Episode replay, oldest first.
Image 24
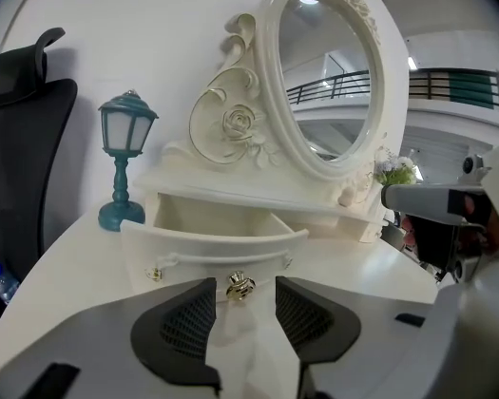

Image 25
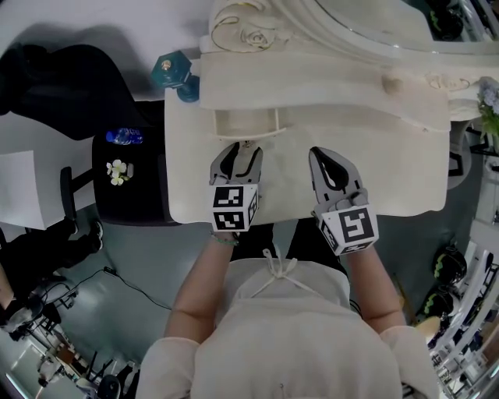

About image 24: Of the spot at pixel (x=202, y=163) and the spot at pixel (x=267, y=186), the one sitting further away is the spot at pixel (x=267, y=186).
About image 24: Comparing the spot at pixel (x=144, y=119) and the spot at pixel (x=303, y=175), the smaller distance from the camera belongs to the spot at pixel (x=144, y=119).
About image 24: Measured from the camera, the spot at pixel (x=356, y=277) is 22.2 centimetres away.
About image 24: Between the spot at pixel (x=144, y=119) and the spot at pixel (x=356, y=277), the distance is 43.6 centimetres.
